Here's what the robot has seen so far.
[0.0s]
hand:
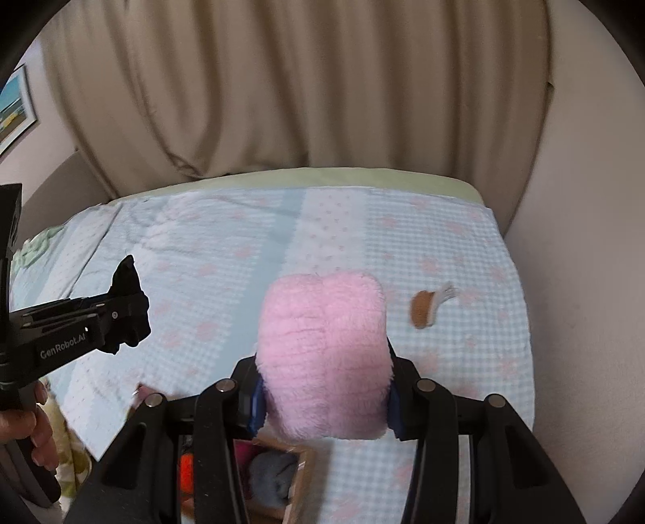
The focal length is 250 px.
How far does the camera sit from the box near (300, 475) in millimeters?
228
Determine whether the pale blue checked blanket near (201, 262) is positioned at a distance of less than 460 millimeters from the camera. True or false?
false
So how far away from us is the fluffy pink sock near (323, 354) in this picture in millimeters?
83
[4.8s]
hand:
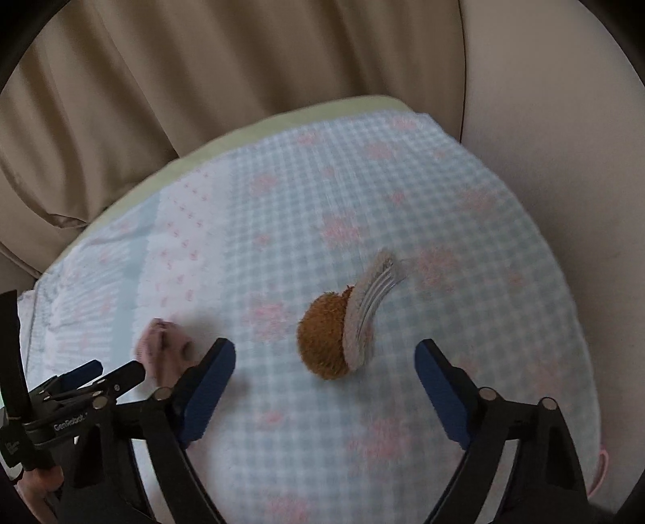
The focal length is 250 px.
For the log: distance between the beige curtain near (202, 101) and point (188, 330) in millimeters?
543
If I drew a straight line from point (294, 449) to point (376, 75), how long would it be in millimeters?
705
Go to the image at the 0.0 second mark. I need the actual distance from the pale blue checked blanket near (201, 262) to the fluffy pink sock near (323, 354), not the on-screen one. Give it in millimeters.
592
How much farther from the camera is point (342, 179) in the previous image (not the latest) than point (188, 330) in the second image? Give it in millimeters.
459
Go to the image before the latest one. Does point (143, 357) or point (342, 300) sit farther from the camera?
point (143, 357)
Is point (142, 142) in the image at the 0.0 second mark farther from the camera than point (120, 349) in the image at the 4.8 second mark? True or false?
true
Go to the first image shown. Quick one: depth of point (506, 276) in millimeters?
434
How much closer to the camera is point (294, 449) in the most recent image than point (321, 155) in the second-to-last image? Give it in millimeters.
609
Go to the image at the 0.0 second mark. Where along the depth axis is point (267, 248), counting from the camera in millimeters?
581
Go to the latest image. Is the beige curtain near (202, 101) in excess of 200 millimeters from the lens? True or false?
true
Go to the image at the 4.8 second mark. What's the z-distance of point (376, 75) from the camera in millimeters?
443
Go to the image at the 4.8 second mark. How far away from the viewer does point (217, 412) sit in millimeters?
201
